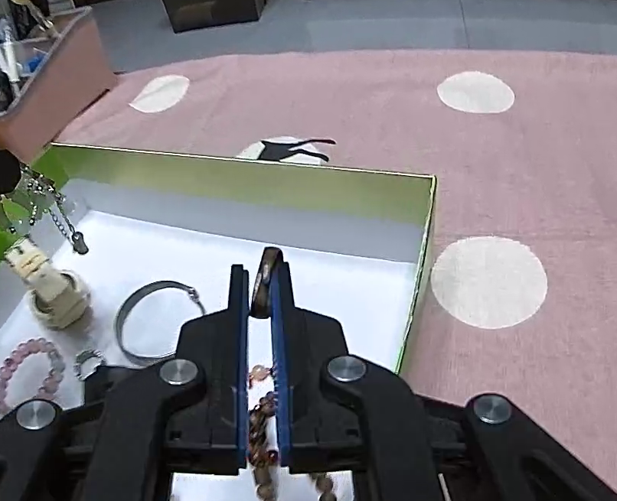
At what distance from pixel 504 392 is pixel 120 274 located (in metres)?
0.255

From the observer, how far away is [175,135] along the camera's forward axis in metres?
0.420

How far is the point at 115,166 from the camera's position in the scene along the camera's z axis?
30.3 centimetres

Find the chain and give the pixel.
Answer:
(42,206)

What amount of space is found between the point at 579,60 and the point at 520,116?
12.1 cm

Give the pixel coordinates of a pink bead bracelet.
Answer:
(27, 368)

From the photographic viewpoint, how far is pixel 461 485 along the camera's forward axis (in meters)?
0.072

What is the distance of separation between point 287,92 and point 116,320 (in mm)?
269

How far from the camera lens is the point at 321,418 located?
3.12 inches

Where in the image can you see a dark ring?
[269,256]

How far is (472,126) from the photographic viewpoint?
14.29 inches

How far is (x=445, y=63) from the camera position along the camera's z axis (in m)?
0.425

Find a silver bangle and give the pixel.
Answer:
[155,312]

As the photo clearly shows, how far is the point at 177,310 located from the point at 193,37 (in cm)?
161.0

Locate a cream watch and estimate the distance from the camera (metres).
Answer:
[50, 285], 0.244 metres

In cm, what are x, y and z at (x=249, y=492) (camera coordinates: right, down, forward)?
(-2.6, 12.2, 21.1)

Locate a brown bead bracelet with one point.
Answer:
(291, 486)

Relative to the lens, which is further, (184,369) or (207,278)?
(207,278)

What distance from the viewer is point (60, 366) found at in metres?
0.266

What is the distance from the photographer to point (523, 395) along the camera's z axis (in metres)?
0.223

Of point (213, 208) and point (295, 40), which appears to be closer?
point (213, 208)

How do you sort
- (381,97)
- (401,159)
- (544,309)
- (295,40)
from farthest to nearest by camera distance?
(295,40), (381,97), (401,159), (544,309)

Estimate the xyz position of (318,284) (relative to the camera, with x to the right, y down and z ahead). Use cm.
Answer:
(0.6, 2.1, 28.9)
